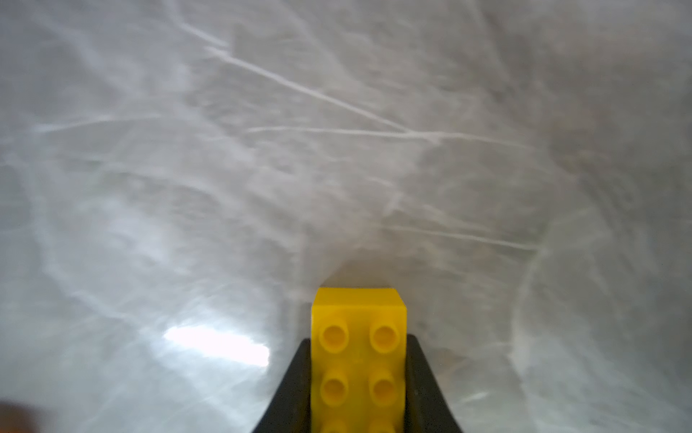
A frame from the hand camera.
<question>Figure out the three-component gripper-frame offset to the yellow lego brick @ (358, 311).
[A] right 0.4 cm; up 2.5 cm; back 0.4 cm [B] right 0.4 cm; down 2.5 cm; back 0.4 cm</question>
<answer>A</answer>
